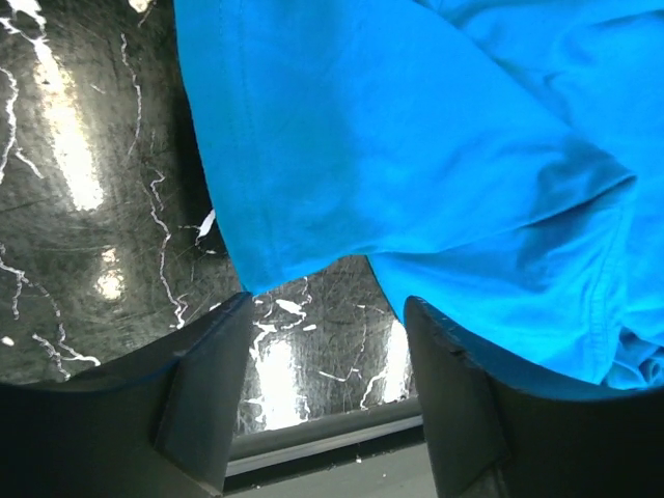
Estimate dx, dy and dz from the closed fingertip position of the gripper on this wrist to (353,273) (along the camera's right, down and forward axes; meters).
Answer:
(0.011, -0.010, 0.038)

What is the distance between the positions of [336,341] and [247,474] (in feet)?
0.335

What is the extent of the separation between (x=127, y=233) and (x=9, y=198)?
37mm

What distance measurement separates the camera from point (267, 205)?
0.484ft

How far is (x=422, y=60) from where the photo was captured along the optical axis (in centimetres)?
13.9

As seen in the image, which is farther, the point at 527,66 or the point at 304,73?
the point at 527,66

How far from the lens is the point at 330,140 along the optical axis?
14.2 cm

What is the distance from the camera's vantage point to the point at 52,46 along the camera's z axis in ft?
0.392

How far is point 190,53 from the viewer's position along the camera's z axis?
0.402ft

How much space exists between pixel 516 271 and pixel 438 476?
107 millimetres

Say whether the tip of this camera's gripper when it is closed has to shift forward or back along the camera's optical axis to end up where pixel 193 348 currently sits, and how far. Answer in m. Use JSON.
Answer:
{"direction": "back", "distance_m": 0.059}

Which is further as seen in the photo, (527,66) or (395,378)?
(395,378)

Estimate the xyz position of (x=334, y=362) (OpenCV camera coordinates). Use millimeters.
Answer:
(1, 56, 208)

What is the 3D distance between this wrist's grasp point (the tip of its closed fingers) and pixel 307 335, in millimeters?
51

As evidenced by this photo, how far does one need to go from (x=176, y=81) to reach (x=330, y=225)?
73mm

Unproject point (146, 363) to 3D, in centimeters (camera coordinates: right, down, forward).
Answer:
(-3.8, 2.2, 8.1)

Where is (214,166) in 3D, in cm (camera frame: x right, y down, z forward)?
(-4.1, -3.0, 13.9)

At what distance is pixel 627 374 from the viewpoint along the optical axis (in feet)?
0.824

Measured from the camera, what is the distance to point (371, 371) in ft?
0.719

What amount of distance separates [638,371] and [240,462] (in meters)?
0.243

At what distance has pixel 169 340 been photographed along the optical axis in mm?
95

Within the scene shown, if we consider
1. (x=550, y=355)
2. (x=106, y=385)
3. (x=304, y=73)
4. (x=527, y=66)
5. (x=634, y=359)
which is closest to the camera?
(x=106, y=385)

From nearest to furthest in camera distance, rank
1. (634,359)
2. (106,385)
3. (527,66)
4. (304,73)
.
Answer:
(106,385) → (304,73) → (527,66) → (634,359)

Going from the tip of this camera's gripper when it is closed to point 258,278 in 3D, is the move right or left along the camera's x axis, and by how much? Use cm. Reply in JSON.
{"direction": "left", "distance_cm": 2.8}

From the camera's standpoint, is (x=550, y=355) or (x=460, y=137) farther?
(x=550, y=355)

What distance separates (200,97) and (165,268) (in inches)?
2.69

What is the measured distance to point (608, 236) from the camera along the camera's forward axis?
169 mm
